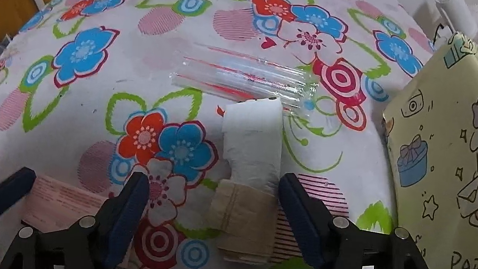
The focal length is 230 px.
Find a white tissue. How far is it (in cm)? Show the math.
Pixel: (253, 123)
Edge pixels: (223, 145), (281, 146)
Size in pixels = sqrt((281 - 223)^2 + (146 - 145)^2) = 58 px
Real size: about 3.4 cm
Distance = focal length * real size / size in pixels = 230 * 3.4 / 58 = 13.5 cm
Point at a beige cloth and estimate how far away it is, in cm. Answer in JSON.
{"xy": [245, 212], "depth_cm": 10.8}
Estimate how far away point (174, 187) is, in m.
0.129
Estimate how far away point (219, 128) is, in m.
0.151
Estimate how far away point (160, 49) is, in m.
0.201
